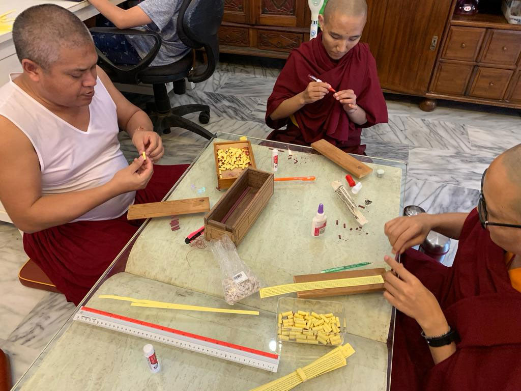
the white metal ruler_width (centimeters): 2.4
the wooden block at column 341, row 289 long side (centimeters): 14.3
the white metal ruler maximum length (centimeters): 30.4
sensor-to-wooden block at column 341, row 289 distance (centimeters): 80.0
longest extent of the clear plastic container at column 310, row 308 (centimeters): 10.8
